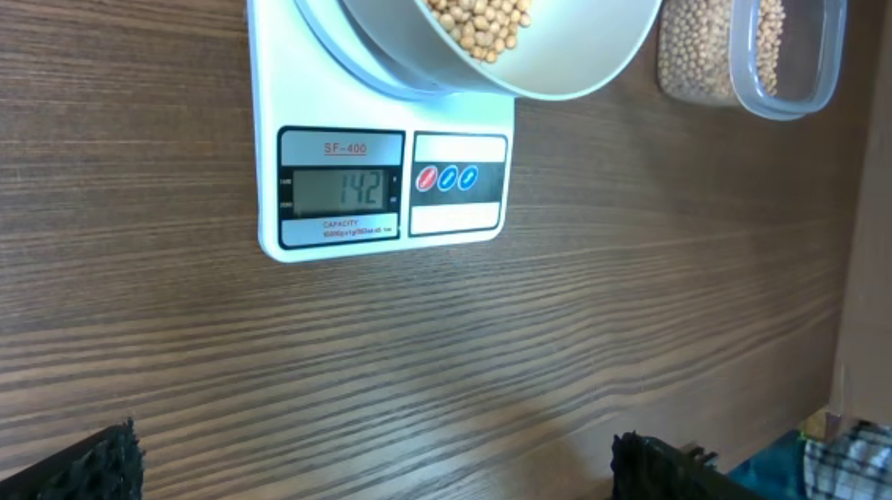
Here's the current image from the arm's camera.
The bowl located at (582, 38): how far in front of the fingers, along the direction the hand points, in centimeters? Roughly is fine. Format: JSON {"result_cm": 19}
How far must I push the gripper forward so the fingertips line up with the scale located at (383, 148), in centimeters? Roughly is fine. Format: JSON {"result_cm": 18}
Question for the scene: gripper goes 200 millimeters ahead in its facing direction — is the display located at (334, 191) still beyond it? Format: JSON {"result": false}
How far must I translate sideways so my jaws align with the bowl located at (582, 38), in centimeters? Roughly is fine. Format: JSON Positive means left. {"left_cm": -9}
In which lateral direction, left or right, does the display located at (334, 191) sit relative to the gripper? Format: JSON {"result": "left"}
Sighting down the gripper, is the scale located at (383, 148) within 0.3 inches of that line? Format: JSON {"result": false}
